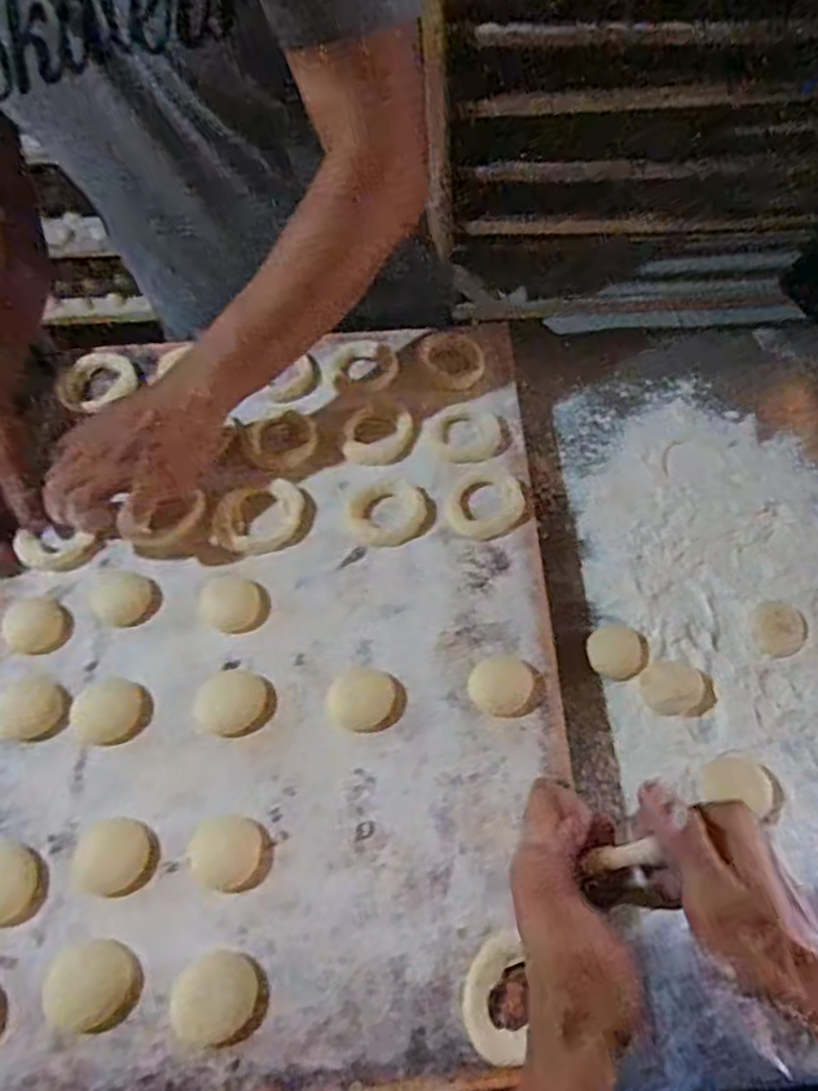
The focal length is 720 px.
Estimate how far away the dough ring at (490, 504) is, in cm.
59.1
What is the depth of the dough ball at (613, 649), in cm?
57.1
